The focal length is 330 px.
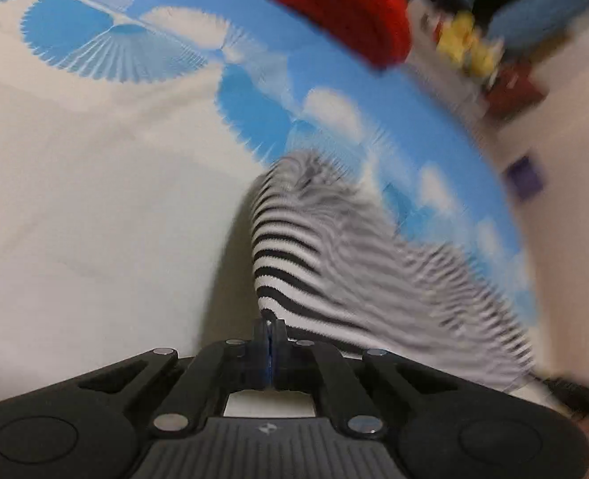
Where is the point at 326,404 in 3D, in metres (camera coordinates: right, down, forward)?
(0.008, 0.037, 0.068)

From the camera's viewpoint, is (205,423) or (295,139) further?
(295,139)

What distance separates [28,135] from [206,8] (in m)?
0.423

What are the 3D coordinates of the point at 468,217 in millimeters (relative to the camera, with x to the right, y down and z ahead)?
(449, -58, 764)

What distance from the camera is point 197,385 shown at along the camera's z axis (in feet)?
0.236

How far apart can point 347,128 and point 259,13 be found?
1.083 feet

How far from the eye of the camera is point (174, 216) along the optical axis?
26.0 centimetres

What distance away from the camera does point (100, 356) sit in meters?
0.176

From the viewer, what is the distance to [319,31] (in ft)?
2.415

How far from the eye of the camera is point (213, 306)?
0.247 meters

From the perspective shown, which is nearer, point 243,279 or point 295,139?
point 243,279

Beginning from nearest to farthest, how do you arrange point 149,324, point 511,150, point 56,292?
1. point 56,292
2. point 149,324
3. point 511,150

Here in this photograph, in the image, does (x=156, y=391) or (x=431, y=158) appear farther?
(x=431, y=158)

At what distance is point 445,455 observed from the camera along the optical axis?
4.7cm

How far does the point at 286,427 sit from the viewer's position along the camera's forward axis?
0.191 ft

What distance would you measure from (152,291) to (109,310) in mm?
36

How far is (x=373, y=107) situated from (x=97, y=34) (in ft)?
1.850

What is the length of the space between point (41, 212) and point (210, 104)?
0.229 metres

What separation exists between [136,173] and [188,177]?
50 mm

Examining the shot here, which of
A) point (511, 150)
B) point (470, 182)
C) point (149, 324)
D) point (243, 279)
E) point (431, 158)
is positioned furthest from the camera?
point (511, 150)

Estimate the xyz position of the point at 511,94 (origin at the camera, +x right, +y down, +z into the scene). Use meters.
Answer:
(1.148, -0.756, 1.324)

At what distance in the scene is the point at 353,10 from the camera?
670 millimetres

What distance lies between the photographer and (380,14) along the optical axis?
26.11 inches
